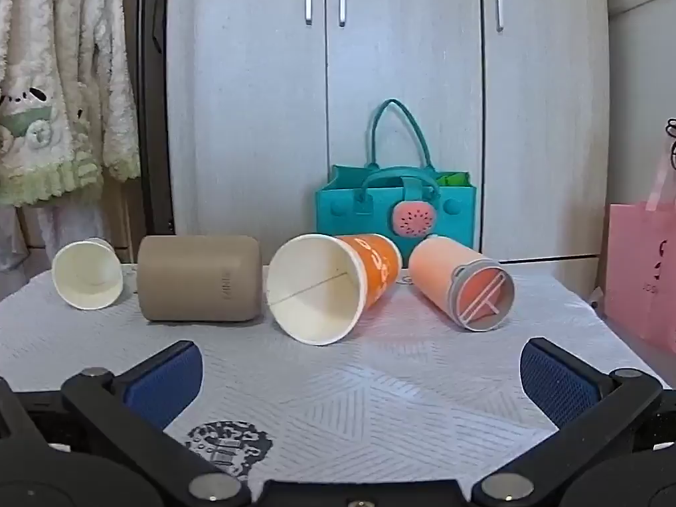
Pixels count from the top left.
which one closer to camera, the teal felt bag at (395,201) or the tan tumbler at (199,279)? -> The tan tumbler
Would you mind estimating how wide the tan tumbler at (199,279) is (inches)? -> 2.9 inches
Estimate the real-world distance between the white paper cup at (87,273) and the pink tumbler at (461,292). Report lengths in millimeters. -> 356 millimeters
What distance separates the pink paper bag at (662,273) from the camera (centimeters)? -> 81.9 centimeters
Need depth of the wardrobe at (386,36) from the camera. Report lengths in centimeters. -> 102.1 centimeters
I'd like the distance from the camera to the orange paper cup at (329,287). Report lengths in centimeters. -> 39.8 centimeters
